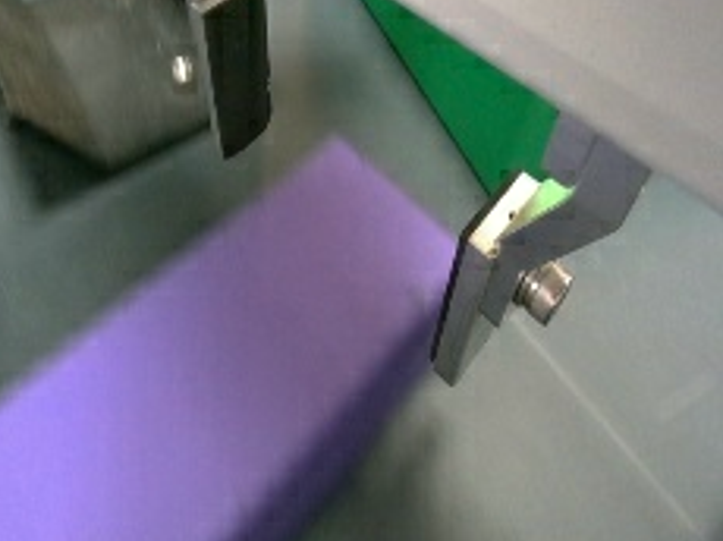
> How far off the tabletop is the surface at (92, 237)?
Approx. 0 millimeters
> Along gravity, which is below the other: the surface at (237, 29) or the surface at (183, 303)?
The surface at (183, 303)
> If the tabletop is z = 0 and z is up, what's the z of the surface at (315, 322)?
Approx. 35 millimeters
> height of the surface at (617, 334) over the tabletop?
Approx. 0 millimeters
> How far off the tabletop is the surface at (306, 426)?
Approx. 35 millimeters
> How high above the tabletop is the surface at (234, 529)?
Approx. 33 millimeters
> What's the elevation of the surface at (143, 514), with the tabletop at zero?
Approx. 35 millimeters
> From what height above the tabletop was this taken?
Approx. 139 millimeters
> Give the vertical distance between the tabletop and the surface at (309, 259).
Approx. 35 millimeters
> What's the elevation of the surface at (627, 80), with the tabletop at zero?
Approx. 107 millimeters
